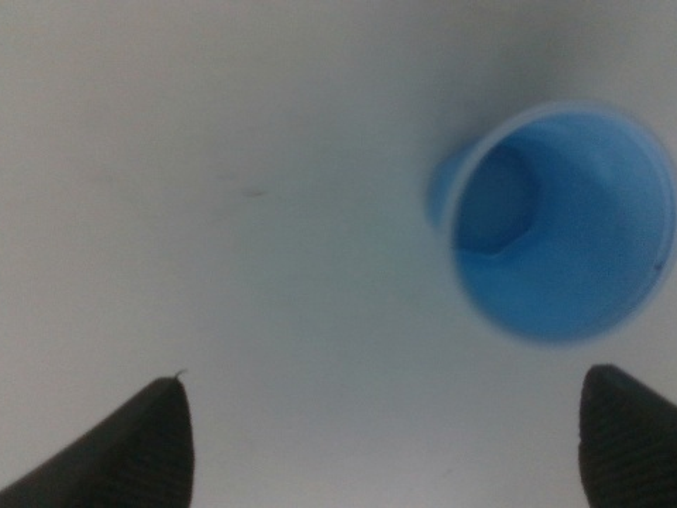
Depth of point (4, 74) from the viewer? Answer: 22.8 cm
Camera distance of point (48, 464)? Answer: 8.8 cm
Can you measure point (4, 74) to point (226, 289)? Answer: 10.7 cm
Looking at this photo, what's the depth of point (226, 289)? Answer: 25.0 cm
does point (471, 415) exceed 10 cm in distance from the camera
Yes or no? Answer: yes
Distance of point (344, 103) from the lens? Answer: 23.8 cm
